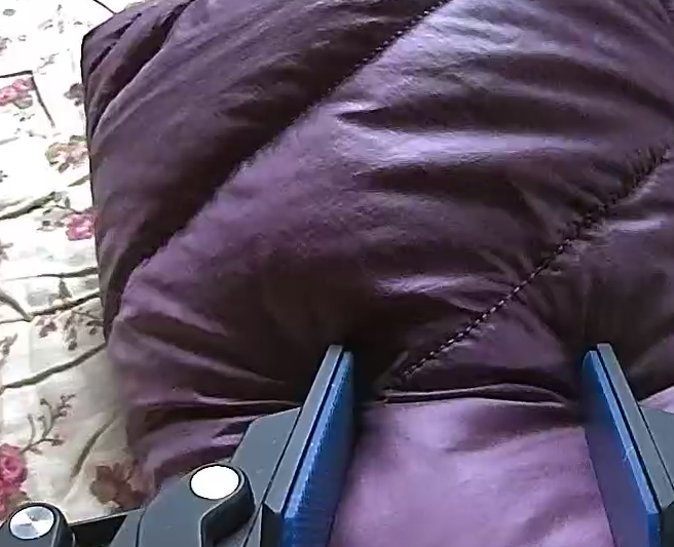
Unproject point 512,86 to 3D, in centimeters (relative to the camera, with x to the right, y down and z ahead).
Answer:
(3.6, -4.0, 12.6)

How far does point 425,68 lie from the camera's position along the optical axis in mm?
130

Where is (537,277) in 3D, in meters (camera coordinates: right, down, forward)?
(0.039, 0.001, 0.119)

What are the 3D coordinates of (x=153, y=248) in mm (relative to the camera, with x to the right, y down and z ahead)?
(-44, -5, 147)

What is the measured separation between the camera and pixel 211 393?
130mm

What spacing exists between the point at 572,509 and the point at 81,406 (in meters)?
0.161

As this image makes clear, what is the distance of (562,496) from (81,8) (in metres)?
0.372

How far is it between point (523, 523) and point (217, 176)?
0.318ft

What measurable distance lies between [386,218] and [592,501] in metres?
0.065

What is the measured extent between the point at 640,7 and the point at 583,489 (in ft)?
0.378

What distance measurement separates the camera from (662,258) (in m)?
0.120

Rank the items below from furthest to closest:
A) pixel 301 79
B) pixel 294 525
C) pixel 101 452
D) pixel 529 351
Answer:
pixel 101 452 > pixel 301 79 > pixel 529 351 > pixel 294 525

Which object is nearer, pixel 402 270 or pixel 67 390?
pixel 402 270

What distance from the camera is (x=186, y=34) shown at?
0.510ft

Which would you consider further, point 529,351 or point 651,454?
point 529,351

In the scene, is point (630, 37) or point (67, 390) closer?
point (630, 37)

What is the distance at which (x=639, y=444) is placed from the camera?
0.084m

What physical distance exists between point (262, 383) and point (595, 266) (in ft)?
0.235

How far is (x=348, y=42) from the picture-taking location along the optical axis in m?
0.138

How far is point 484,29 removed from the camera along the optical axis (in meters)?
0.132

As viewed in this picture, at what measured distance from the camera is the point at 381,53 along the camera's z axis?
0.137 meters

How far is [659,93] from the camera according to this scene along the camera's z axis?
12.9 centimetres

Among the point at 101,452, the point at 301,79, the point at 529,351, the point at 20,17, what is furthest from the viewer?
the point at 20,17
